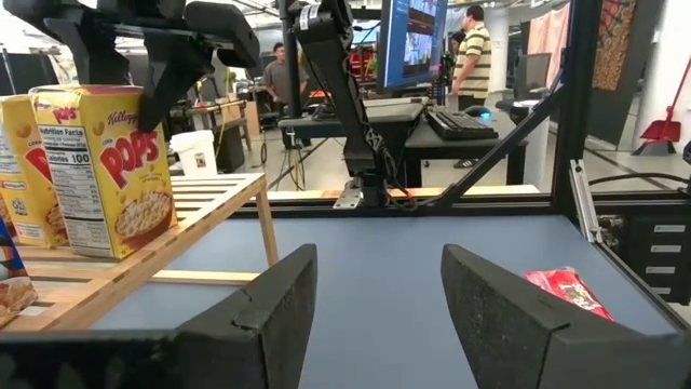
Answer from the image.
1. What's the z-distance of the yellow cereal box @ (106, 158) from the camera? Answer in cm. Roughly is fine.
26 cm.
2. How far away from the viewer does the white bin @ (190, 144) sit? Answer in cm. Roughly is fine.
397 cm.
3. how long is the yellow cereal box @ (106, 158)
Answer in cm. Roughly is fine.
13 cm.
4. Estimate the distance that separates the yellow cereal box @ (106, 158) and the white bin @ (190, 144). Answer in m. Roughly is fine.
4.10 m.
